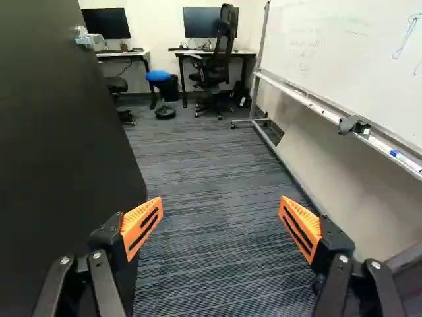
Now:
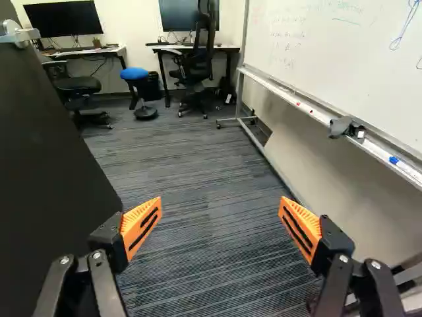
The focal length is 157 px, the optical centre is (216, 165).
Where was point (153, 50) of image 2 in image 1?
[176, 55]
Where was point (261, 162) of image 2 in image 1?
[273, 161]
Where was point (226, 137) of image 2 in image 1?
[240, 136]
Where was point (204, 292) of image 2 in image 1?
[219, 268]
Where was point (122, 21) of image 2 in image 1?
[148, 27]
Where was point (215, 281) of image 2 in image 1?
[230, 259]
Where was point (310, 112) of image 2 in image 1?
[322, 112]
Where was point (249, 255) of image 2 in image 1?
[260, 240]
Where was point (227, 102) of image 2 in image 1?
[241, 104]
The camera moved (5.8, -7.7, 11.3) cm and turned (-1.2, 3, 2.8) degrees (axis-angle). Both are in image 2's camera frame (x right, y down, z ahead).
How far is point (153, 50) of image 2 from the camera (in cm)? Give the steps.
In image 1: (176, 55)
Lens distortion: small
Without the rotation = (176, 55) rotated by (1.2, -3, -2.8) degrees = (161, 51)
Parallax in x = 161 − 153 = 8 px, too small to triangulate
Depth ≈ 199.6 cm
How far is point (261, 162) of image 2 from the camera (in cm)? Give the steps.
In image 1: (273, 161)
Lens distortion: small
Without the rotation = (273, 161) rotated by (1.2, -3, -2.8) degrees = (264, 155)
Parallax in y = 155 − 162 = -7 px, too small to triangulate
Depth ≈ 152.3 cm
